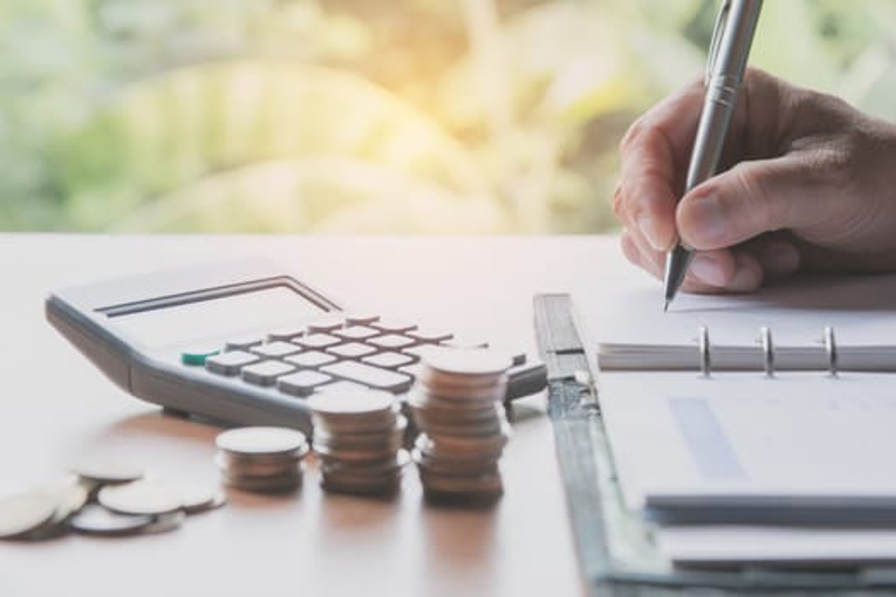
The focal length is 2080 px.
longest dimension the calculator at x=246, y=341 approx. 5.9 inches
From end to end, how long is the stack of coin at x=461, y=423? approx. 1.5 inches
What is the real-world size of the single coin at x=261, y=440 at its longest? approx. 0.9 inches
